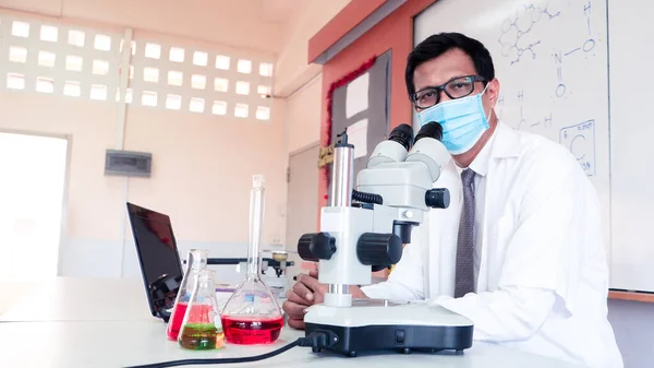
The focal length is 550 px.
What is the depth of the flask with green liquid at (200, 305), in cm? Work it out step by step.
Edges: (202, 269), (207, 350)
Physical span ≈ 13.3 cm
Span in the image = √((207 - 202)² + (350 - 269)²) = 81 px
Depth = focal length × physical span / span in the image = 550 × 13.3 / 81 = 90.3 cm
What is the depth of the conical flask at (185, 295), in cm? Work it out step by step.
Edges: (199, 250), (173, 341)
Physical span ≈ 17.1 cm
Span in the image = √((199 - 173)² + (341 - 250)²) = 95 px
Depth = focal length × physical span / span in the image = 550 × 17.1 / 95 = 99.0 cm
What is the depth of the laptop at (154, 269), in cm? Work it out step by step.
Edges: (140, 206), (167, 322)
Physical span ≈ 30.1 cm
Span in the image = √((167 - 140)² + (322 - 206)²) = 119 px
Depth = focal length × physical span / span in the image = 550 × 30.1 / 119 = 139.1 cm
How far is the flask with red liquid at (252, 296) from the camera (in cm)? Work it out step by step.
Edges: (253, 175), (275, 341)
Physical span ≈ 29.5 cm
Span in the image = √((275 - 253)² + (341 - 175)²) = 167 px
Depth = focal length × physical span / span in the image = 550 × 29.5 / 167 = 97.2 cm
